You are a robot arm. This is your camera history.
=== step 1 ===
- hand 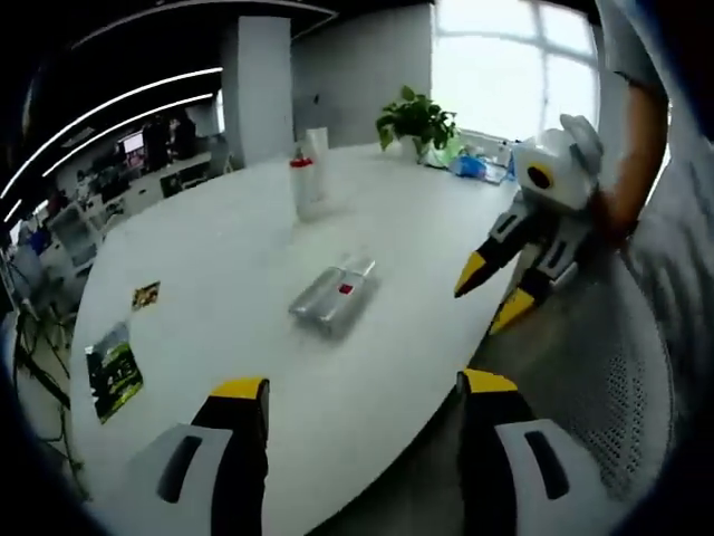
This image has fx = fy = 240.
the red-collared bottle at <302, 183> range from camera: 41.9 centimeters.
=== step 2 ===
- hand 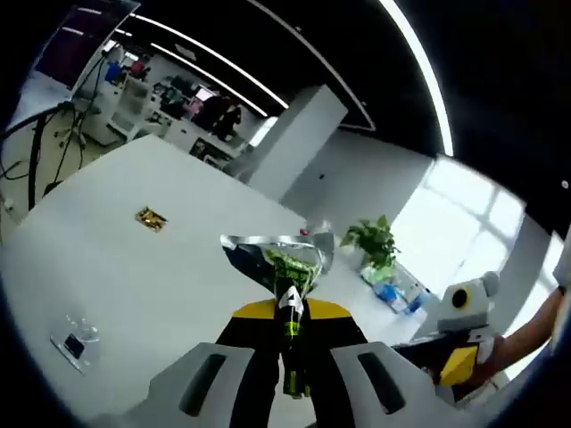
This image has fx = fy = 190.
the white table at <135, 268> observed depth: 20.1 centimeters.
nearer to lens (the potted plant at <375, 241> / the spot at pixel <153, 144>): The spot at pixel <153, 144>.
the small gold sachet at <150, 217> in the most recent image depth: 31.6 centimeters.
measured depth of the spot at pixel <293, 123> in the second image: 269.8 centimeters.
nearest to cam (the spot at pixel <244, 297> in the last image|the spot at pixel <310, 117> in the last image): The spot at pixel <244, 297> in the last image.
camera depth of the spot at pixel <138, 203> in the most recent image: 31.6 centimeters.
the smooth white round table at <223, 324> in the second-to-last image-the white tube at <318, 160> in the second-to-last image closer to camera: The smooth white round table.
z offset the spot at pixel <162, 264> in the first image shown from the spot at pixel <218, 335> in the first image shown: 11.6 centimeters.
